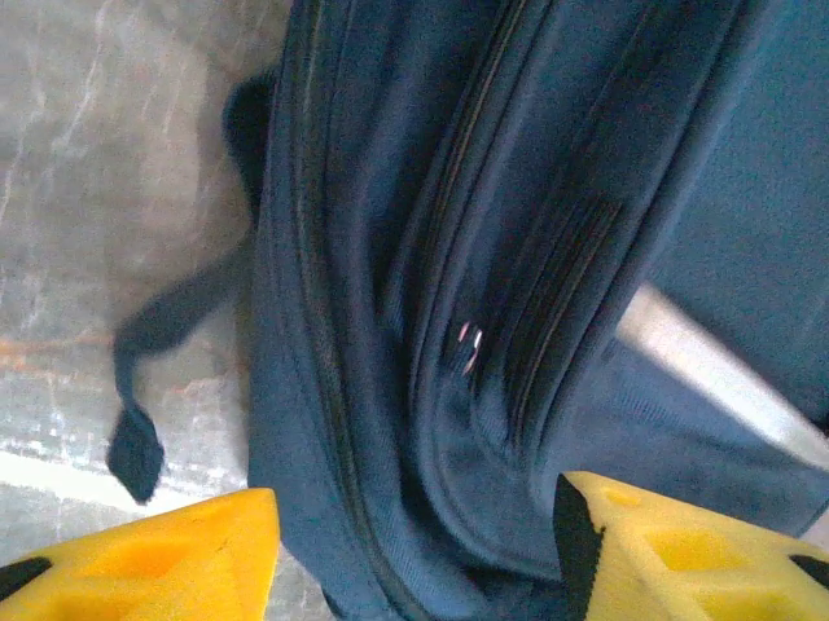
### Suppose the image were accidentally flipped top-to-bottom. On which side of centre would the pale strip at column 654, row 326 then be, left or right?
Right

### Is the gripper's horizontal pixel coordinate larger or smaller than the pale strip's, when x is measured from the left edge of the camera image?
Smaller

